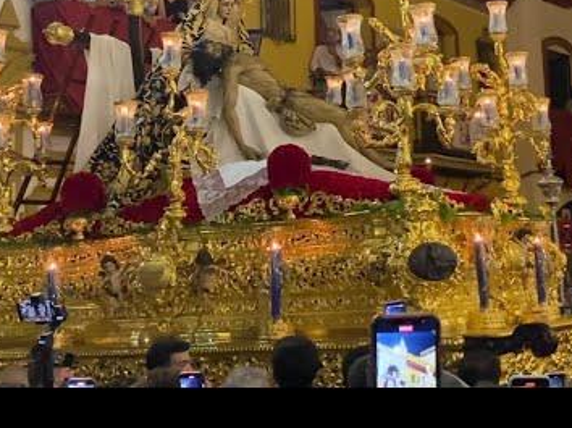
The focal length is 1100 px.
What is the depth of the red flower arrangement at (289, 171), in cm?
487.5
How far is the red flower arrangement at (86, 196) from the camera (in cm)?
552.0
